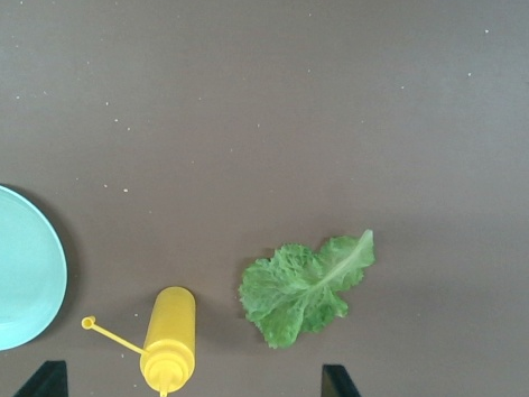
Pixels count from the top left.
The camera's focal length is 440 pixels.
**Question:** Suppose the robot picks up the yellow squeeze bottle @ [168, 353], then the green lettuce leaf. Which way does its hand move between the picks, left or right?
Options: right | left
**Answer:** right

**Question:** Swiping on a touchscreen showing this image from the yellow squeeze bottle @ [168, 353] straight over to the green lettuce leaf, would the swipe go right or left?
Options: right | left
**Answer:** right

